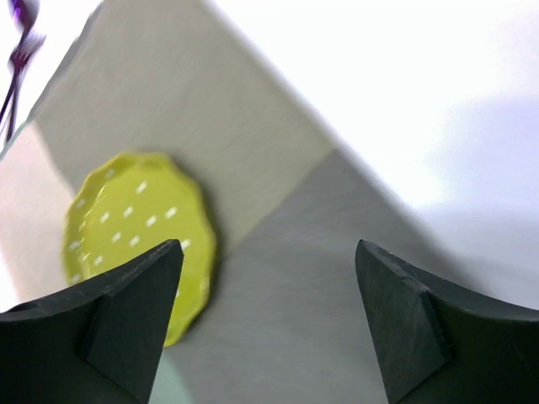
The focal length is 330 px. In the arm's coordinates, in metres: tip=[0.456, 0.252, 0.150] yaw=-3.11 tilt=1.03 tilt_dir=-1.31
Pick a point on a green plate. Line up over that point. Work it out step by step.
Green plate: pixel (136, 204)
Where the gripper would land: (328, 246)
Error right in the picture ~ -0.202 m
Error up in the picture ~ 0.044 m
Picture right, in the arm's axes = (cos(yaw), sin(yaw)) = (cos(-3.11), sin(-3.11)) = (-1.000, -0.032)
Picture up, in the arm's axes = (-sin(yaw), cos(yaw)) = (0.032, -1.000)
Move = error right * picture right + error up * picture up = -0.202 * (-1.000, -0.032) + 0.044 * (0.032, -1.000) = (0.203, -0.038) m
New position = tip + move = (0.456, 0.252) + (0.203, -0.038) = (0.659, 0.214) m
Distance to move = sqrt(0.203**2 + (-0.038)**2) = 0.207 m
Lined up to begin with (within 0.02 m)? 0.207 >= 0.02, so no
